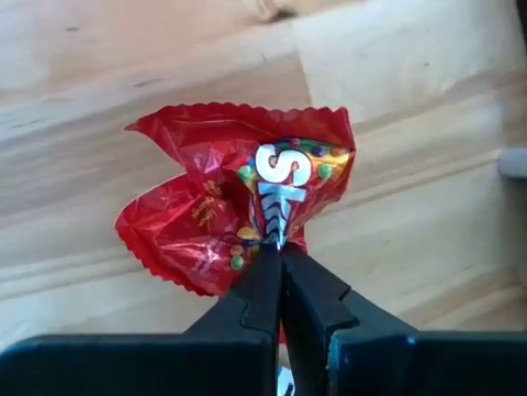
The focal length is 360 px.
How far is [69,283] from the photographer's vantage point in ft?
0.45

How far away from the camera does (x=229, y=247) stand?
11.1 cm

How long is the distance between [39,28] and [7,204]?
0.221ft

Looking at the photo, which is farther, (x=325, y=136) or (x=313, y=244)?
(x=313, y=244)

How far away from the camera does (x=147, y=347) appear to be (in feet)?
0.11

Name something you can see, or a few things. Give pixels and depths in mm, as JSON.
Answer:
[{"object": "red candy packet", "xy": [219, 209], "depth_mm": 113}]

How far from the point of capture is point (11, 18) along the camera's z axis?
0.417 ft

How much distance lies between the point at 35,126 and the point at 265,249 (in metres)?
0.10

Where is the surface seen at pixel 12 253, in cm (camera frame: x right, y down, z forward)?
(-9.8, 2.2, 13.4)

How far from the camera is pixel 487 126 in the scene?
14.6 cm

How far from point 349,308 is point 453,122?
11.0cm

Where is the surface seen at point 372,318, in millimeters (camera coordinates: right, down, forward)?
(19, 21, 64)

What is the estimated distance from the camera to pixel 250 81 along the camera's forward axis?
0.447 feet

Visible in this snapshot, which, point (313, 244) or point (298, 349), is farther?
point (313, 244)

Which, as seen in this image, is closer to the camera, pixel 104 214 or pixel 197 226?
pixel 197 226

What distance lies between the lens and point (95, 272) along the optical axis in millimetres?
137

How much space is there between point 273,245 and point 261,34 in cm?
8.3

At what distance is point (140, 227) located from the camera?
11.5 centimetres
